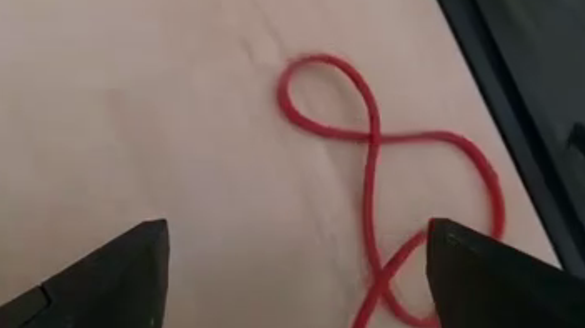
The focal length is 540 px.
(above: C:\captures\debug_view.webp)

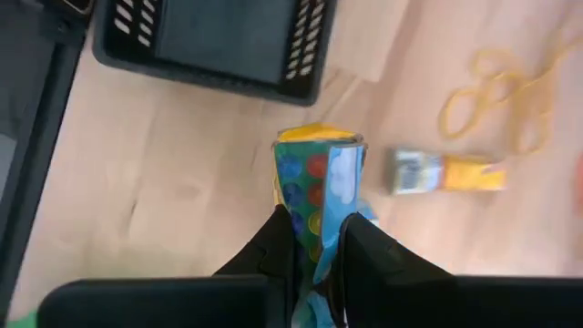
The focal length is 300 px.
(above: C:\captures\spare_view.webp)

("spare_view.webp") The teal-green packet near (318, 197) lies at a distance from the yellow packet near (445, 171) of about 17.4 cm.
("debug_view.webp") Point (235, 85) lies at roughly 13.3 cm from the camera.
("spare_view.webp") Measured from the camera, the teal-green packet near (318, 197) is 8.2 cm away.
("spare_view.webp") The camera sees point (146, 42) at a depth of 17.7 cm.
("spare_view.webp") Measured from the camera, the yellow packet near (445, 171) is 21.9 cm away.
